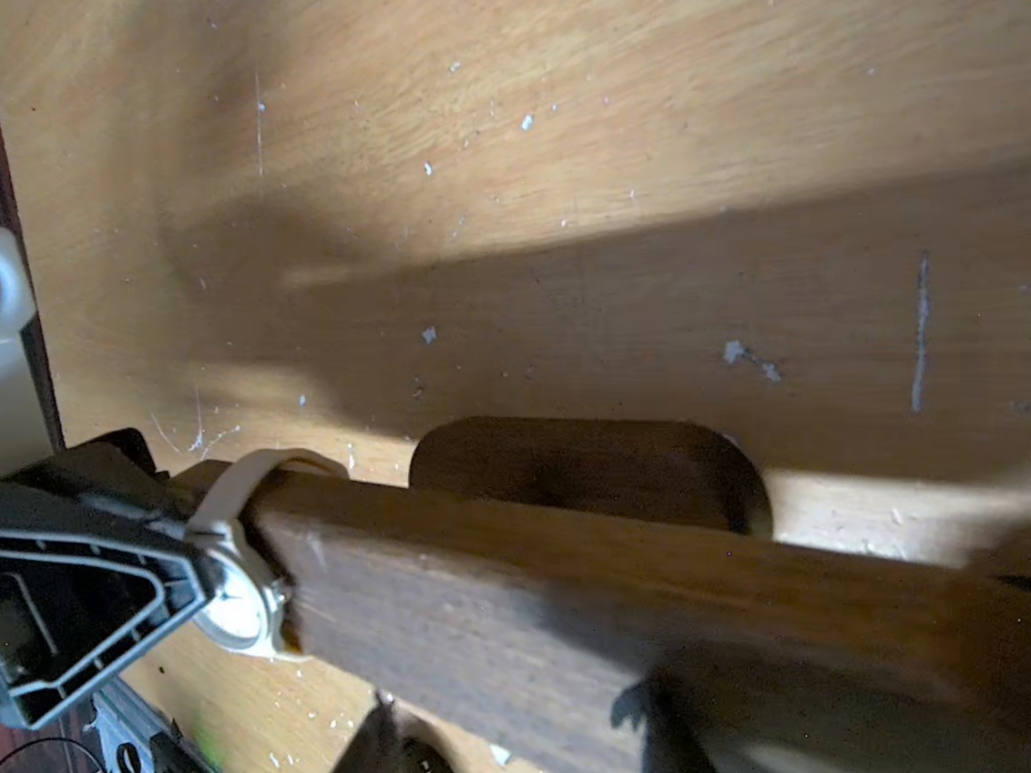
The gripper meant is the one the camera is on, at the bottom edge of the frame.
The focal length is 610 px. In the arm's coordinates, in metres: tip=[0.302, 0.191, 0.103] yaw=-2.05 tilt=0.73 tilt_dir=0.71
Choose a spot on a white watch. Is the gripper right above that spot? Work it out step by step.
White watch: at (240, 605)
Going straight down, the gripper lands at: (549, 699)
Offset right in the image ≈ -0.092 m
Offset up in the image ≈ -0.015 m, ignoring height (the point only appears above the landing spot because of the viewpoint)
Image right, in the arm's axes = (cos(yaw), sin(yaw)) = (cos(-2.05), sin(-2.05)) = (-0.461, -0.887)
Image up, in the arm's axes = (-sin(yaw), cos(yaw)) = (0.887, -0.461)
Move = offset right × image right + offset up × image up = -0.092 × (-0.461, -0.887) + (-0.015) × (0.887, -0.461) = (0.029, 0.089) m
Target = tip + move = (0.302, 0.191) + (0.029, 0.089) = (0.331, 0.280) m
Length of the move = √(0.029² + 0.089²) = 0.094 m
Lined up (within 0.02 m)? 0.094 ≥ 0.02, so no
